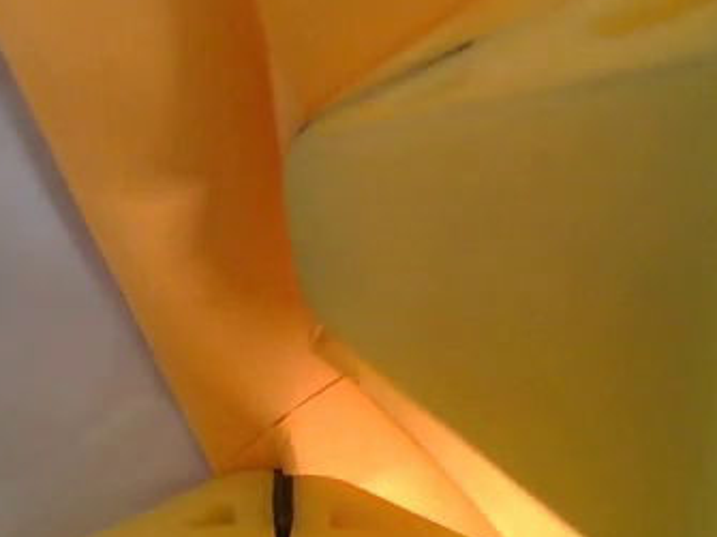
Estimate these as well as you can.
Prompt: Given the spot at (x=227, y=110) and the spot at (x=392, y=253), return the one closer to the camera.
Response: Of the spot at (x=227, y=110) and the spot at (x=392, y=253), nearest the camera position is the spot at (x=392, y=253).

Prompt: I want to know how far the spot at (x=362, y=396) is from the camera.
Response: The distance between the lens and the spot at (x=362, y=396) is 3.9 inches.

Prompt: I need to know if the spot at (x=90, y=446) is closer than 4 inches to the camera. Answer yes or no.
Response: Yes.

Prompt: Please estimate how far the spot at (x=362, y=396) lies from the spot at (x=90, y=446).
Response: The estimated distance from the spot at (x=90, y=446) to the spot at (x=362, y=396) is 1.2 inches.

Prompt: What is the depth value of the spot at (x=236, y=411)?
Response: Seen from the camera, the spot at (x=236, y=411) lies at a depth of 3.5 inches.

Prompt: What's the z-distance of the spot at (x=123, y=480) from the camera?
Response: The z-distance from the camera to the spot at (x=123, y=480) is 3.4 inches.

